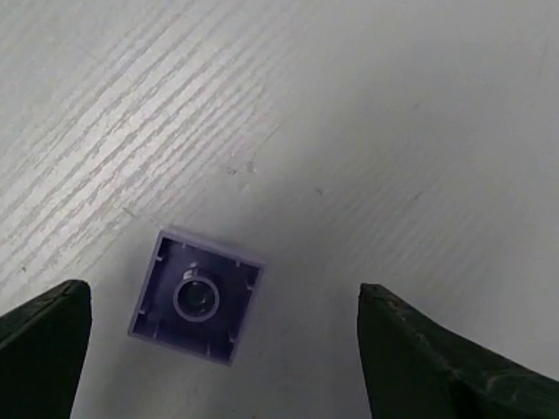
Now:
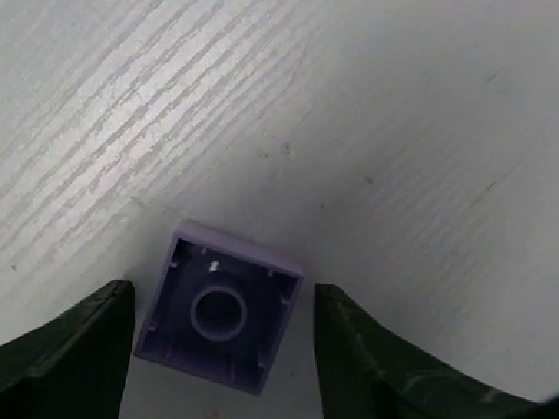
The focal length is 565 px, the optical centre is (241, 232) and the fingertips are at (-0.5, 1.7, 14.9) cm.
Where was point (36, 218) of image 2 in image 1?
[43, 227]
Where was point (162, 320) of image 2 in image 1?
[151, 305]
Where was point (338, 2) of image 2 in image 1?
[289, 48]
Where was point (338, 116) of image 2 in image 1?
[293, 140]
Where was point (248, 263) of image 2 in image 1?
[220, 256]
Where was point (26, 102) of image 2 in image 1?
[35, 131]
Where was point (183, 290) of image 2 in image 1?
[167, 280]
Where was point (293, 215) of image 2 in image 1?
[258, 220]
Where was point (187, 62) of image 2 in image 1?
[168, 97]
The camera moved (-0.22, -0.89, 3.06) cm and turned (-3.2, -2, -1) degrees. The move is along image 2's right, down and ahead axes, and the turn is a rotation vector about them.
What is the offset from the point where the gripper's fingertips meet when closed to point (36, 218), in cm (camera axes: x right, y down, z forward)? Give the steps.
In image 1: (43, 227)
Lens distortion: small
Corrected for the turn = (43, 227) rotated by (3.2, 2, 1) degrees = (65, 192)
Disparity in x = 65 - 36 = 29 px
Pixels from centre = 65 - 241 = -176 px
Depth = (focal length * move right - pixels from centre * move ahead) / disparity = (565 * (-0.22) - (-176) * 3.06) / 29 = (-124.3 - (-538.56)) / 29 = 414.26 / 29 = 14.3 cm
Right of the camera = (x - centre x) * depth / focal length = (36 - 241) * 14.3 / 565 = -5.2 cm
Down from the camera = (y - centre y) * depth / focal length = (218 - 232) * 14.3 / 565 = -0.4 cm
Offset = (right, down, depth) - fingertips = (-5.2, -0.4, 14.3) - (-0.5, 1.7, 14.9) = (-4.7, -2.1, -0.6) cm
Would closing now pinch that exact spot? no
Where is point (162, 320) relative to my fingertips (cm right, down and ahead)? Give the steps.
In image 1: (151, 305)
Lens distortion: small
Corrected for the turn = (151, 305) rotated by (3.2, 2, 1) degrees = (171, 271)
Disparity in y = 271 - 320 = -49 px
Pixels from centre = 271 - 232 = 39 px
Depth = (focal length * move down - pixels from centre * move ahead) / disparity = (565 * (-0.89) - 39 * 3.06) / (-49) = (-502.85 - 119.34) / (-49) = -622.19 / (-49) = 12.7 cm
Right of the camera = (x - centre x) * depth / focal length = (162 - 241) * 12.7 / 565 = -1.8 cm
Down from the camera = (y - centre y) * depth / focal length = (320 - 232) * 12.7 / 565 = 2.0 cm
Offset = (right, down, depth) - fingertips = (-1.8, 2.0, 12.7) - (-0.5, 1.7, 14.9) = (-1.3, 0.3, -2.2) cm
Would closing now pinch that exact spot? maybe
